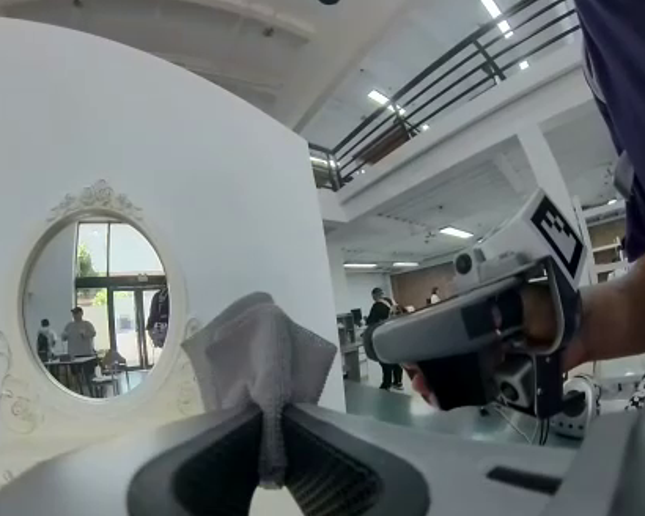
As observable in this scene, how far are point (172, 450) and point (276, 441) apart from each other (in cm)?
4.8

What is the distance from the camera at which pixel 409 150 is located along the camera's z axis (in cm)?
261.3

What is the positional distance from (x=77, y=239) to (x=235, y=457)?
2.685 feet

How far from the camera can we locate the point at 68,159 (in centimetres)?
47.9

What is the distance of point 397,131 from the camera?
3033 millimetres

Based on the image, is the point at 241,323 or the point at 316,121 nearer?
the point at 241,323

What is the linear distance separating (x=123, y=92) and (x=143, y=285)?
0.808m

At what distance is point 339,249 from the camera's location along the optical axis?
510.1 centimetres

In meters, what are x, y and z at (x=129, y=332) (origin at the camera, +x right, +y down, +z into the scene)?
(-0.554, 0.207, 0.524)

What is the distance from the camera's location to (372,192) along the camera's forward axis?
10.263 ft

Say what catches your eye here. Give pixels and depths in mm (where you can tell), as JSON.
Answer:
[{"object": "oval mirror", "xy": [95, 307]}, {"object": "cloth", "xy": [261, 354], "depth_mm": 100}]

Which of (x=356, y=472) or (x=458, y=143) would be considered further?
(x=458, y=143)

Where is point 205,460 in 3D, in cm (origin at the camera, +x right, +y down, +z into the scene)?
(-3.7, 6.7, 5.5)

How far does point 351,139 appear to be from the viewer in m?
3.570

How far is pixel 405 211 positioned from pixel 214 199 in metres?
3.744

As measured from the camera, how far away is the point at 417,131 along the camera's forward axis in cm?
298.0

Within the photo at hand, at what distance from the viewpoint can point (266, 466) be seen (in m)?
0.082
